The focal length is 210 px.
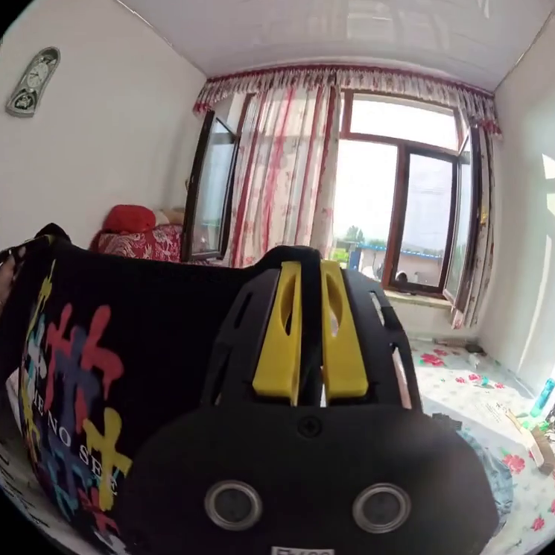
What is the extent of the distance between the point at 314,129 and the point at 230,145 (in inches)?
41.41

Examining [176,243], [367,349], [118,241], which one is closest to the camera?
[367,349]

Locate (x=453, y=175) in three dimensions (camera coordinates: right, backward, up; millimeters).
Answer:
(2083, -1731, 1203)

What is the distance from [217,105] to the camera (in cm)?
204.6

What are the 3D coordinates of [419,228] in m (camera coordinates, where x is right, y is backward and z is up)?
(1.630, -1.999, 0.552)

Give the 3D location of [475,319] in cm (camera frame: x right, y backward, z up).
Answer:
(216.6, -162.3, -51.7)

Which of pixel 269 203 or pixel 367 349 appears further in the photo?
pixel 269 203

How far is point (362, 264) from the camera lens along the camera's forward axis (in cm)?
221.8

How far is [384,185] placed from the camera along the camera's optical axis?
2.004 meters

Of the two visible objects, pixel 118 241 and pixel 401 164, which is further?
pixel 401 164

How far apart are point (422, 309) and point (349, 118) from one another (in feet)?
7.779

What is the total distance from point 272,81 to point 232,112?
625 mm

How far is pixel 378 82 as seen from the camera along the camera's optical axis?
151.5cm

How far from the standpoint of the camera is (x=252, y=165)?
6.965ft

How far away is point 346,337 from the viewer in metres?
0.072

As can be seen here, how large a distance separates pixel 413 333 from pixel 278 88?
323.2 cm

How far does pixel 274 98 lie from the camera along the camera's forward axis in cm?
192.6

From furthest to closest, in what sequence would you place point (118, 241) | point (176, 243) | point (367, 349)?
point (176, 243) → point (118, 241) → point (367, 349)

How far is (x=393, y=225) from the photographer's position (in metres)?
2.062

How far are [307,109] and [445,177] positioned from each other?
5.990 feet

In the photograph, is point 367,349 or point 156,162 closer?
point 367,349

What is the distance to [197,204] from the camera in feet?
6.486

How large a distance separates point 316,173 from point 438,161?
1.546m
